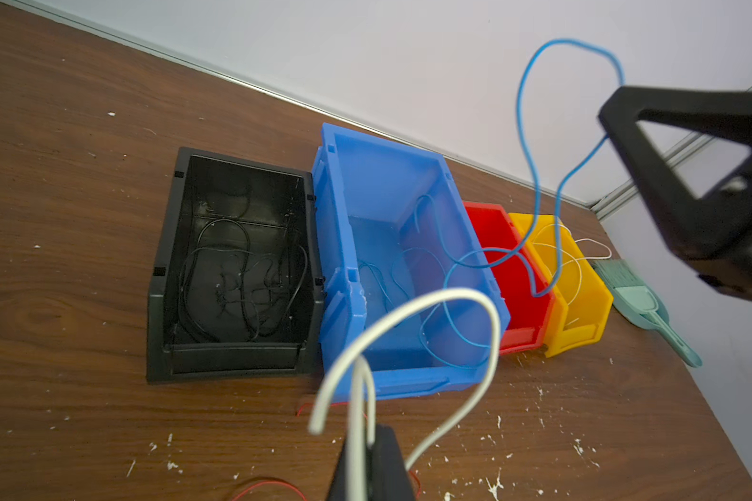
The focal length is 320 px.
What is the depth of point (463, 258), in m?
0.33
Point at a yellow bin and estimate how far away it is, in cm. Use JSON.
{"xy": [578, 331], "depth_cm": 43.2}
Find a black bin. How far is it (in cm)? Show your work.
Location: (230, 372)
Edge pixels: (232, 376), (240, 159)
Size in pixels = sqrt((240 - 232)**2 + (376 - 159)**2) = 217 px
Real size ~ 18.1 cm
Depth = focal length * real size / size in pixels = 320 * 18.1 / 217 = 26.7 cm
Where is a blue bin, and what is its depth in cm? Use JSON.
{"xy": [404, 380], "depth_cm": 27.6}
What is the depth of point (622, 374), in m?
0.50
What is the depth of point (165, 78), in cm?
43.7
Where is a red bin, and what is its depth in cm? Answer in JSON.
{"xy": [520, 340], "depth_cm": 39.4}
